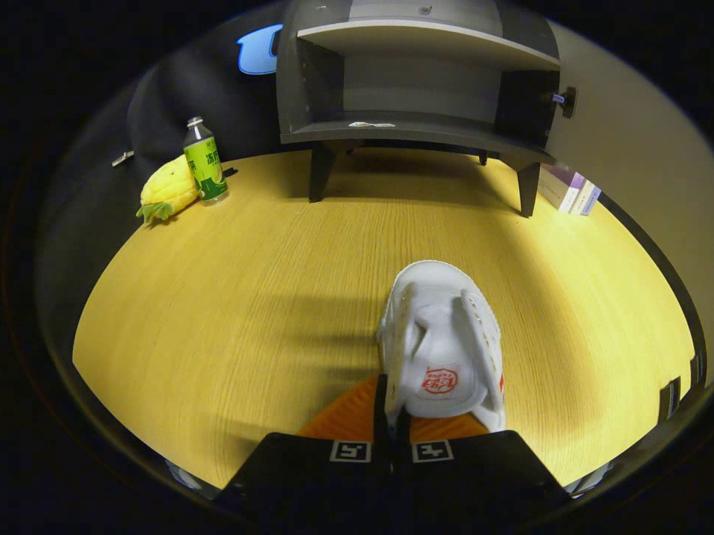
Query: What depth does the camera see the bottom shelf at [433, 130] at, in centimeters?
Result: 23.7 centimeters
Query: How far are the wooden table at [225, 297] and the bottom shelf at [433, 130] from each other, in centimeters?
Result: 31.7 centimeters
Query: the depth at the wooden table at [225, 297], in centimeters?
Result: 23.2 centimeters
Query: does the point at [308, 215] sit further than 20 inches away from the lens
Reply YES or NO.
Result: NO
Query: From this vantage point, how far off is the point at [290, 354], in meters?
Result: 0.183 meters
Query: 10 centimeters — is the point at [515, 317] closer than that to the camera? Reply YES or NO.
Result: NO
